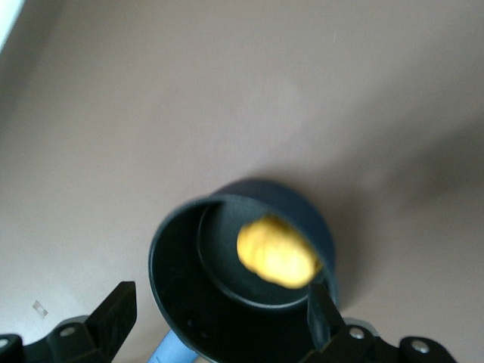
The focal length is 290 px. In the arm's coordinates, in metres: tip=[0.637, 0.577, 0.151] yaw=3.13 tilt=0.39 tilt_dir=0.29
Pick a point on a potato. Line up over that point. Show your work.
Potato: pixel (273, 249)
Where the gripper would land: (274, 223)
Offset right in the image ≈ 0.001 m
Offset up in the image ≈ -0.021 m
Image right, in the arm's axes = (cos(yaw), sin(yaw)) = (cos(3.13), sin(3.13)) = (-1.000, 0.012)
Image up, in the arm's axes = (-sin(yaw), cos(yaw)) = (-0.012, -1.000)
Move = offset right × image right + offset up × image up = 0.001 × (-1.000, 0.012) + (-0.021) × (-0.012, -1.000) = (-0.001, 0.021) m
Target = tip + move = (0.637, 0.577) + (-0.001, 0.021) = (0.636, 0.598) m
Distance to move = √((-0.001)² + 0.021²) = 0.021 m
Lined up already (within 0.02 m)? 0.021 ≥ 0.02, so no
